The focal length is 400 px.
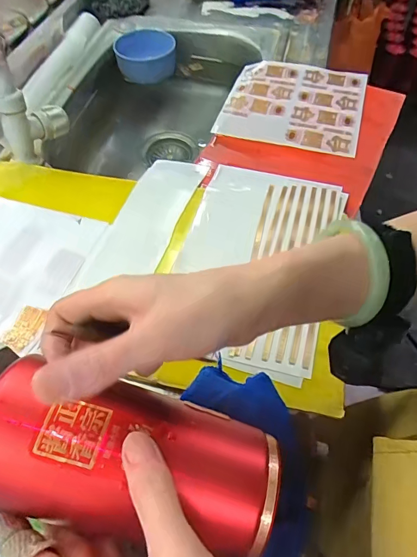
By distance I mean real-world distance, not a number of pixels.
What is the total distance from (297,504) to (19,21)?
2.803ft

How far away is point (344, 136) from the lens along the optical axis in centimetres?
54.0

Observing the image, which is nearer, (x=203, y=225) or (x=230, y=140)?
(x=203, y=225)

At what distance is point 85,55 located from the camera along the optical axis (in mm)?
734

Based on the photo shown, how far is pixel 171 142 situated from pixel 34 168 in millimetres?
276

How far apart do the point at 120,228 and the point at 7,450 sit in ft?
0.916

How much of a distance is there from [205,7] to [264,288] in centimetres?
81.8

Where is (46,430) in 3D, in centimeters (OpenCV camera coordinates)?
(-8.4, 7.9, 20.6)

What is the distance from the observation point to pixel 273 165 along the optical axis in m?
0.505

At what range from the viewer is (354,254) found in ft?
0.825

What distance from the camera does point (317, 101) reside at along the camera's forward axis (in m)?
0.590

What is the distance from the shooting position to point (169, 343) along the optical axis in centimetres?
20.1

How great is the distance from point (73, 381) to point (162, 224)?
0.966ft

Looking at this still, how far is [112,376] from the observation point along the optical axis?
0.192 m

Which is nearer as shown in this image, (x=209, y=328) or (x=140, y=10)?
(x=209, y=328)

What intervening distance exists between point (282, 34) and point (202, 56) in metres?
0.167

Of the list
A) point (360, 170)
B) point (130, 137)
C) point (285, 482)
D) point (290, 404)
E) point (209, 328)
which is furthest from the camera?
point (130, 137)

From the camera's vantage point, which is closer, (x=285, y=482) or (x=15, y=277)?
(x=285, y=482)

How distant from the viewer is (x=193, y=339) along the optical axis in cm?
20.4

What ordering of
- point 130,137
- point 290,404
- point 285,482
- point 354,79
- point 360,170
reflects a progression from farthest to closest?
point 130,137 > point 354,79 > point 360,170 > point 290,404 > point 285,482

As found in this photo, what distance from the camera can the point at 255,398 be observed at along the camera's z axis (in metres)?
0.304

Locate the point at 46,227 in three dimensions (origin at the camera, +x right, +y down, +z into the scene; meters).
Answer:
(-0.189, -0.059, 0.461)

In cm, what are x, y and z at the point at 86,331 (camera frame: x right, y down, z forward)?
(-7.5, 3.2, 24.3)
